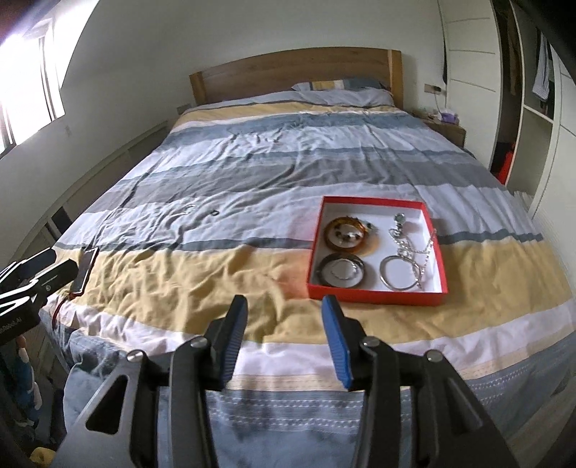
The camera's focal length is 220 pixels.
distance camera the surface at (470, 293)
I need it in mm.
246 millimetres
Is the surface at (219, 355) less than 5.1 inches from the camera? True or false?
true
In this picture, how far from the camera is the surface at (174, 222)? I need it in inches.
19.4 inches
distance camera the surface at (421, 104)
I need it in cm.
140.9 centimetres
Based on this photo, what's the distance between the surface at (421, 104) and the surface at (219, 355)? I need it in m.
2.229 metres
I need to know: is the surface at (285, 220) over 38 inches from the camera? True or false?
false
